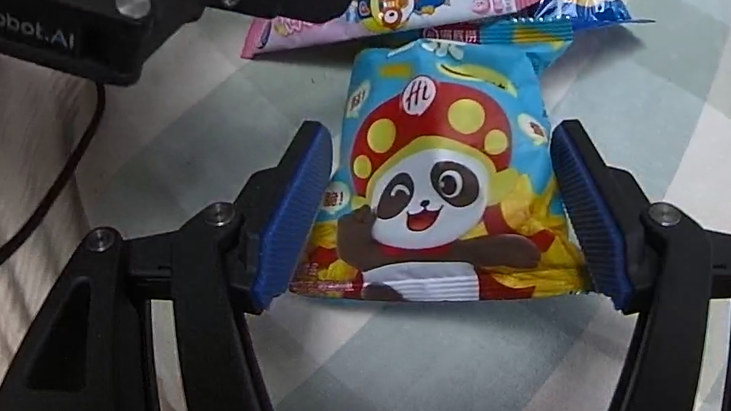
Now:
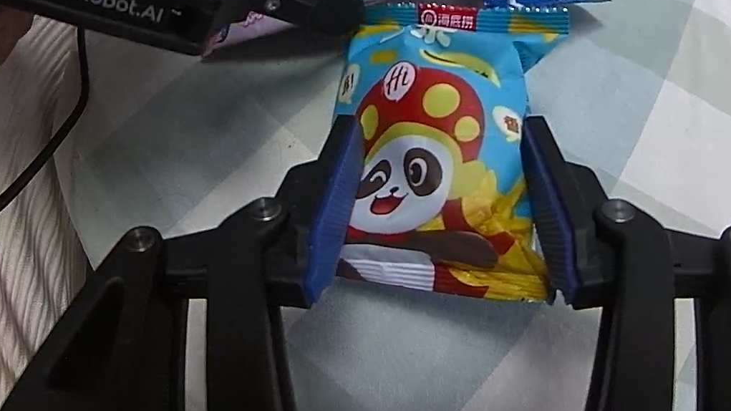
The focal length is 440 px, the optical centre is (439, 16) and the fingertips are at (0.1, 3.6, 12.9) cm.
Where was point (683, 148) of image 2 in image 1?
[721, 172]
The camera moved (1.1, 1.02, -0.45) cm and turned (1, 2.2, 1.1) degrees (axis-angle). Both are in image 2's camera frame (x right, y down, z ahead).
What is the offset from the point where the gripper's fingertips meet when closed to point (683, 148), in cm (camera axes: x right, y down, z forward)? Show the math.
Match in image 1: (721, 172)
Lens distortion: too large to triangulate
Depth ≈ 14.5 cm
Right of the camera ≈ 9.4 cm
Down from the camera ≈ 5.1 cm
Offset = (right, down, depth) - fingertips = (9.4, 5.1, 14.5) - (0.1, 3.6, 12.9) = (9.3, 1.5, 1.6) cm
Between the fingers? no
